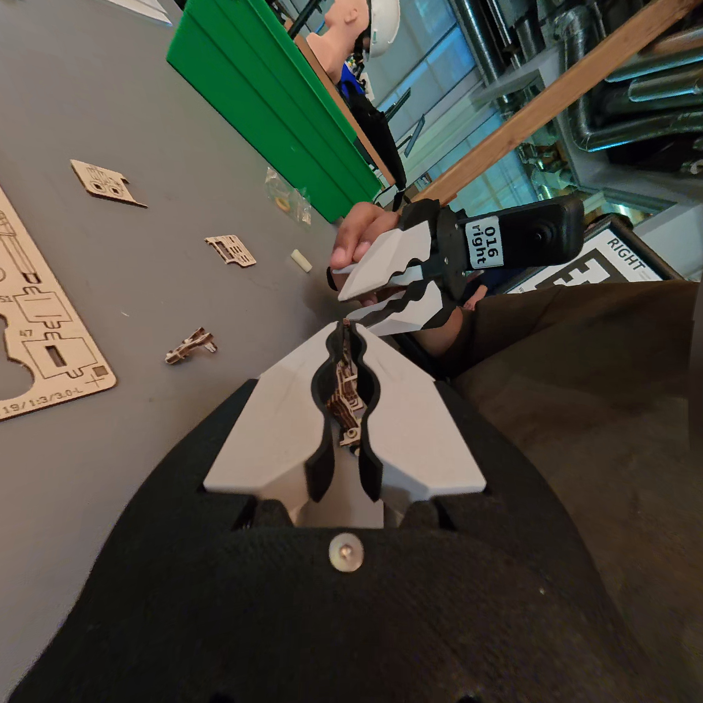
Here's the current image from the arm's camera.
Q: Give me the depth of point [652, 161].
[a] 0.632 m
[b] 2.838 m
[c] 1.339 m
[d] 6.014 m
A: b
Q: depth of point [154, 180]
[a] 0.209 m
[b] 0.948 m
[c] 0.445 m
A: a
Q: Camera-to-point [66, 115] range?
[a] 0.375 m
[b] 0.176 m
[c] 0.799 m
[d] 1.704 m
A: b
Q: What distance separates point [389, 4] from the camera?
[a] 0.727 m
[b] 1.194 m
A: b
